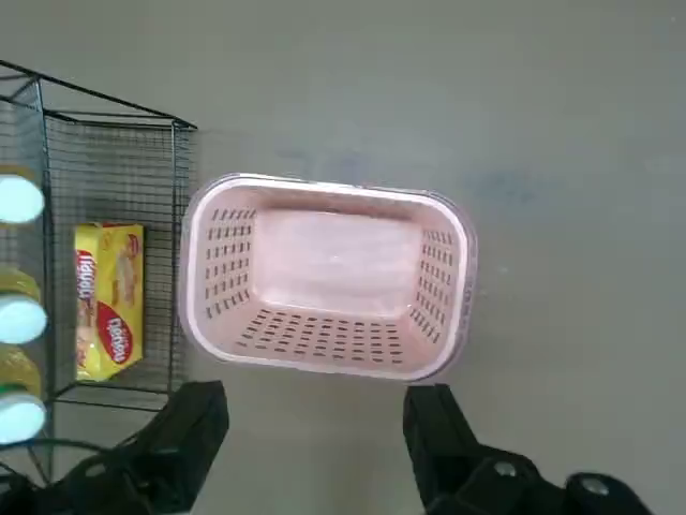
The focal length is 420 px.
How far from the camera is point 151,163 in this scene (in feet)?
1.927

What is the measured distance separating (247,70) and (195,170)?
0.510ft

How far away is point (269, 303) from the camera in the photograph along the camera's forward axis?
0.595 meters

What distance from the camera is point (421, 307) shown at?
54.7 cm

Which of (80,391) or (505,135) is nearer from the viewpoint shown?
(505,135)

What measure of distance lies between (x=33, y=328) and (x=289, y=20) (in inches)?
18.75

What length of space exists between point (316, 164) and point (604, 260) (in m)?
0.425

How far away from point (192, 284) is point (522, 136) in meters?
0.465

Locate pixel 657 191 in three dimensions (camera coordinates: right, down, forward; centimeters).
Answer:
(42.9, -9.7, 56.6)

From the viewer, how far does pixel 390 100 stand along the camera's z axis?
565mm

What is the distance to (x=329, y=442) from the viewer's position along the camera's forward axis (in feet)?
2.051

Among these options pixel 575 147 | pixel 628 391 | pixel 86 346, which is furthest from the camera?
pixel 628 391

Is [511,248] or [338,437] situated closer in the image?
[511,248]

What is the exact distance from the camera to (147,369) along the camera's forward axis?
2.039ft

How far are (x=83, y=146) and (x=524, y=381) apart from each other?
723mm

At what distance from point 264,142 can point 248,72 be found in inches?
3.80

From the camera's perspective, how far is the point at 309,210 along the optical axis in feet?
1.903

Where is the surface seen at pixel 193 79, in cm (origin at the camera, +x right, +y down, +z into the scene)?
(-21.2, -25.3, 57.2)

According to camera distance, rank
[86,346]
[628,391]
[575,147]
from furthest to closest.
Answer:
[628,391]
[575,147]
[86,346]

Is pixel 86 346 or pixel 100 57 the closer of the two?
pixel 86 346

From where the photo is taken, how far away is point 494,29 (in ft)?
1.802

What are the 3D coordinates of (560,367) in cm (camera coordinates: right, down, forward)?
(31.1, 15.4, 60.0)

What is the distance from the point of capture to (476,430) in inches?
24.23
